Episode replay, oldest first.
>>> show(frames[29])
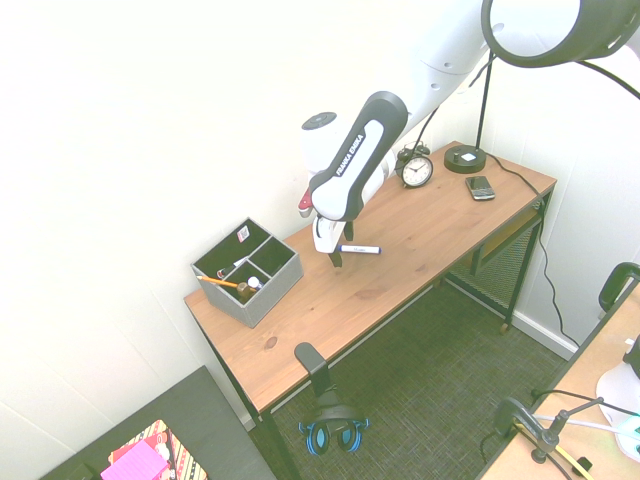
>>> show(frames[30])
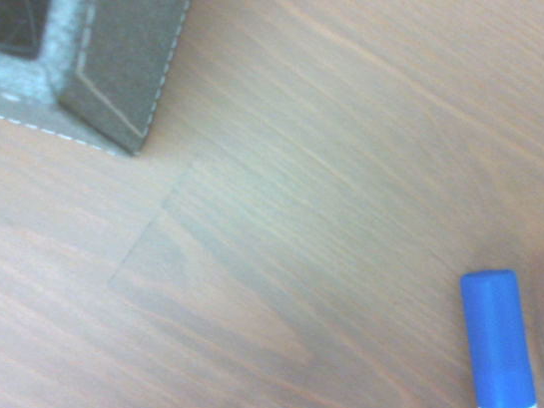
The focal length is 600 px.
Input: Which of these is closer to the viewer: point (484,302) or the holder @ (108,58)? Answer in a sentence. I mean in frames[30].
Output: Weighing point (484,302) against the holder @ (108,58) for camera distance, the nearer is the holder @ (108,58).
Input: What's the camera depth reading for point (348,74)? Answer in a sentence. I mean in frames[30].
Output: The distance from the camera to point (348,74) comes out to 16.9 cm.
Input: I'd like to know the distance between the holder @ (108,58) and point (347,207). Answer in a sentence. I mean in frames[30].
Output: The distance of the holder @ (108,58) from point (347,207) is about 8.2 cm.
